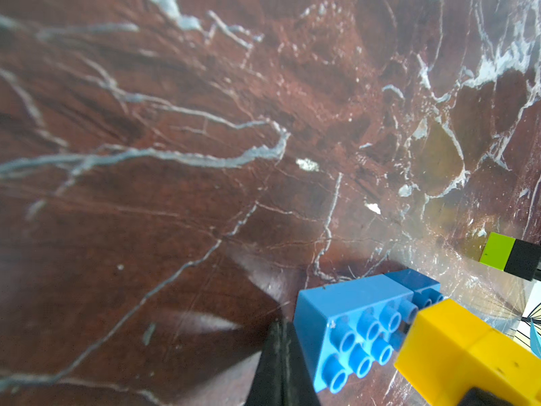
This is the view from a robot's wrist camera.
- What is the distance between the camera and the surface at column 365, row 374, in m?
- The depth is 0.095 metres.
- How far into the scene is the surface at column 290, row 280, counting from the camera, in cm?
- Its depth is about 9.5 centimetres.
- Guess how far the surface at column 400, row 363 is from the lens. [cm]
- Around 10.4 centimetres.
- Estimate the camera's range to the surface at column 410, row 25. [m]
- Looks like 0.098 metres.
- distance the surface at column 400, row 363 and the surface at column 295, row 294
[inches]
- Approximately 2.4 inches.
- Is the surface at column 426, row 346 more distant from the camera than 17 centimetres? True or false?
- False.
